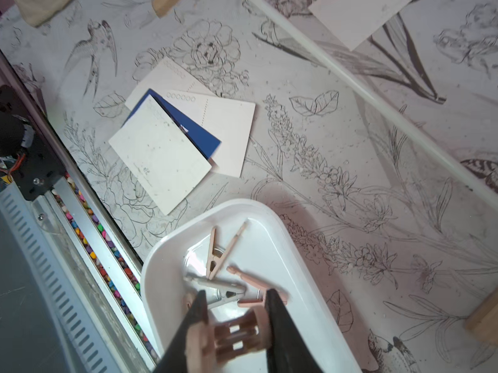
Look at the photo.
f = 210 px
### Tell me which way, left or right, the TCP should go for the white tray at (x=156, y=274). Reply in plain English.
Left, I think.

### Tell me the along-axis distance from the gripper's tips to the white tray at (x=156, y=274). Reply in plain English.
It's 10.2 cm.

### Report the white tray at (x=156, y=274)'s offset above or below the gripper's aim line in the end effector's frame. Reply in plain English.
It's 10.1 cm down in the gripper's frame.

